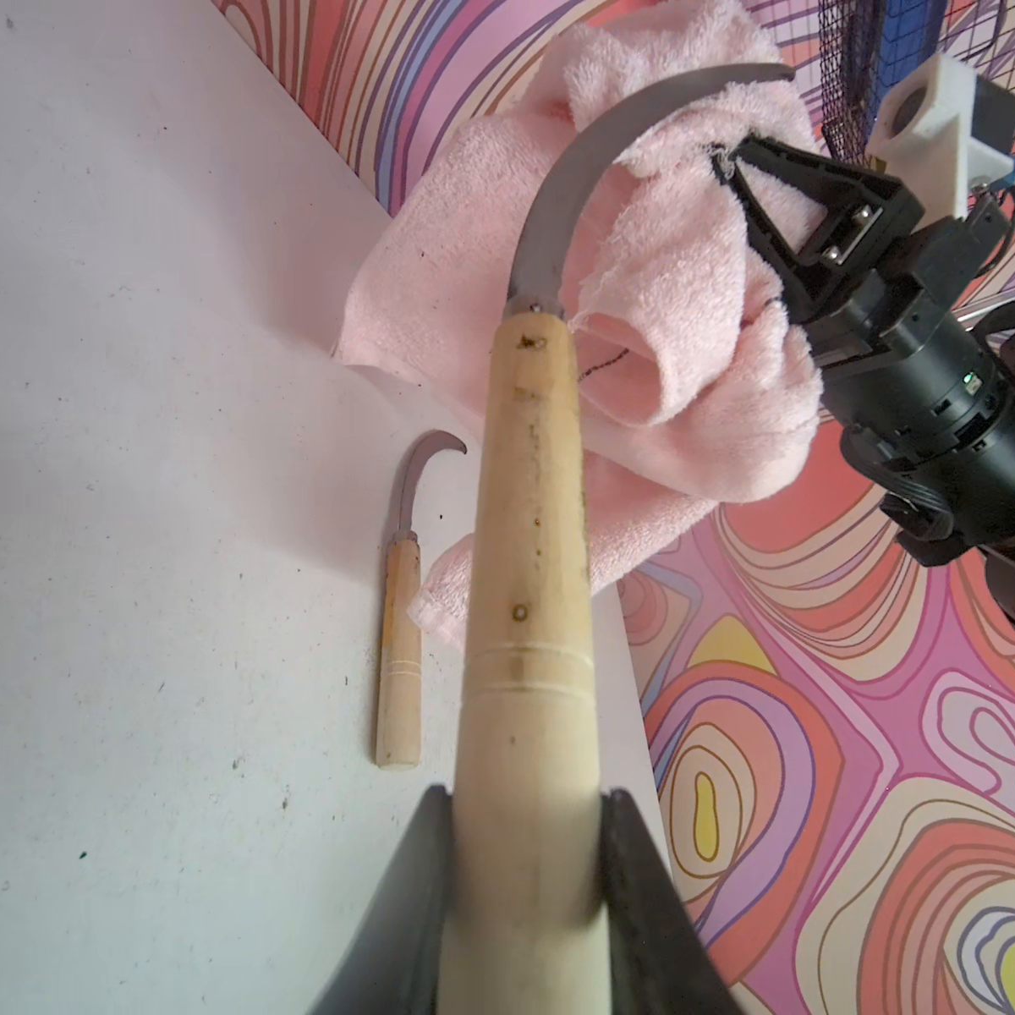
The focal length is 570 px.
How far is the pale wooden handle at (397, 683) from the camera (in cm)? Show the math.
Actual size ≈ 12.6 cm
Edges: (397, 768), (399, 541)
Size in pixels = √((399 - 397)² + (768 - 541)²) = 227 px
Depth = focal length × actual size / size in pixels = 570 × 12.6 / 227 = 31.6 cm
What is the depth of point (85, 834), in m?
0.19
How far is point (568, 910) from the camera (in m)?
0.08
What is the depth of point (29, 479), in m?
0.20
